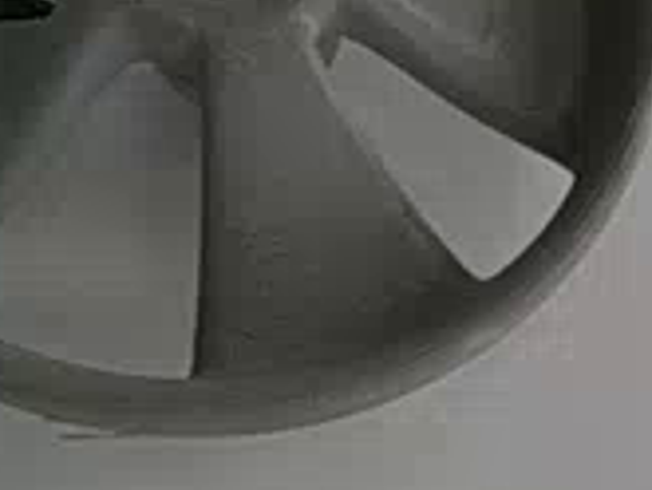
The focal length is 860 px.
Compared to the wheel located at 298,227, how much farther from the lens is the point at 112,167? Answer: 4.3 inches farther.
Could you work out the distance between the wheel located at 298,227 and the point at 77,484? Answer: Approximately 6.0 inches.
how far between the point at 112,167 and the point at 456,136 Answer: They're about 5.4 inches apart.
